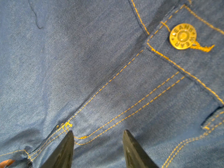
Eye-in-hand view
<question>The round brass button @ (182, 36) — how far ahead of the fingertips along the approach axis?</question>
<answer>Only counting the approach direction, the round brass button @ (182, 36) is forward of the fingertip plane by 24 mm.</answer>
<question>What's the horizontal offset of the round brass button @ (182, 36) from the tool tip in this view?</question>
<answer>The lateral offset of the round brass button @ (182, 36) from the gripper fingertips is 72 mm right.</answer>
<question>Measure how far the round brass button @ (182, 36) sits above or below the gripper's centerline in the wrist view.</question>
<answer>In the gripper's own frame, the round brass button @ (182, 36)'s up/down displacement from the approach line is 84 mm up.</answer>
